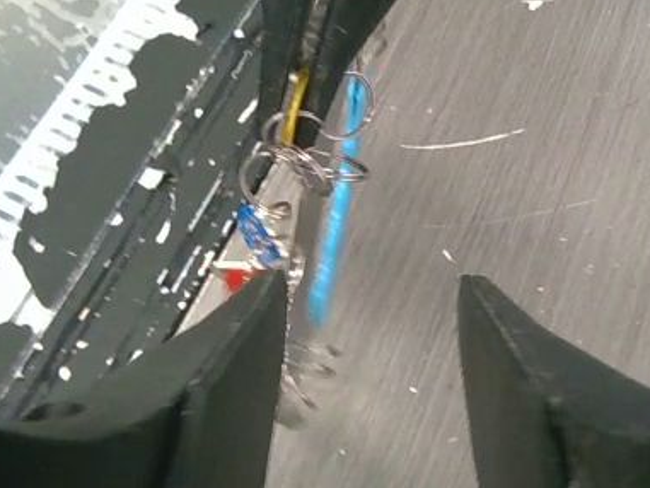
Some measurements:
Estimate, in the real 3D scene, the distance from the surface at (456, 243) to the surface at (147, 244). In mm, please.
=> 176
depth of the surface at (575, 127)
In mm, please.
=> 414
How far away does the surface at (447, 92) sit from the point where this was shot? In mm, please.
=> 417
